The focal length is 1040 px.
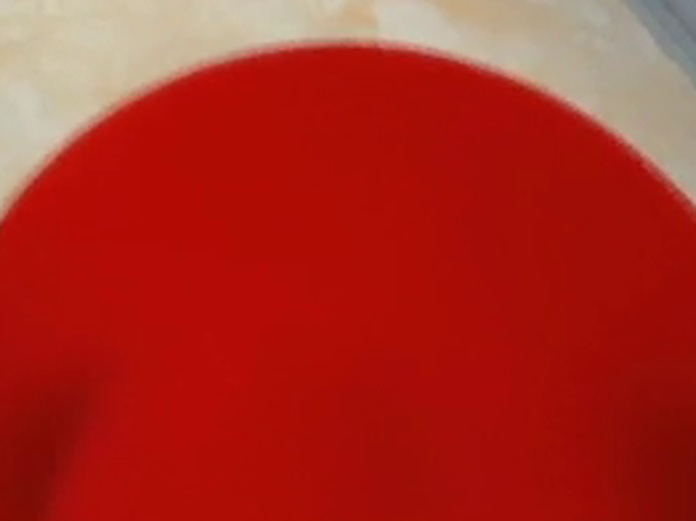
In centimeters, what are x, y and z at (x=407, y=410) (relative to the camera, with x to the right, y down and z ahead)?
(0.6, 1.6, 10.9)

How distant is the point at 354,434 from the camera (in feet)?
0.360

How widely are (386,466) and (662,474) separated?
1.10 inches

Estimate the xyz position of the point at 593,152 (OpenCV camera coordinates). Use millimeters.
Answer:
(23, -10, 97)

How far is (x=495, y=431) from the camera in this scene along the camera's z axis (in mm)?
108

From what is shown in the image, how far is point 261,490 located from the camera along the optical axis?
108 mm

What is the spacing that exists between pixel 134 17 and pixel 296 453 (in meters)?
0.232

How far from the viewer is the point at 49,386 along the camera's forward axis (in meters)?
0.098

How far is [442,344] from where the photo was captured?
0.355 feet

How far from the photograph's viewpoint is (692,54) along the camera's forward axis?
411mm

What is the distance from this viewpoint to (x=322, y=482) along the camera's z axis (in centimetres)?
10.9

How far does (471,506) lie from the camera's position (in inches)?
4.29

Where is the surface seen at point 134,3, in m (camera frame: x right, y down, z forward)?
(-0.064, -0.078, 0.315)

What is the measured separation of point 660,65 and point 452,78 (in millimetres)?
267

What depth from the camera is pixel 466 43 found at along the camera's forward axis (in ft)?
1.089

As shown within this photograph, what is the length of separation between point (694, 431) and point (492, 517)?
0.023m

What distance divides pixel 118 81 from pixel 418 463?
21.8 centimetres

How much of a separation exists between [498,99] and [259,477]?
45 mm
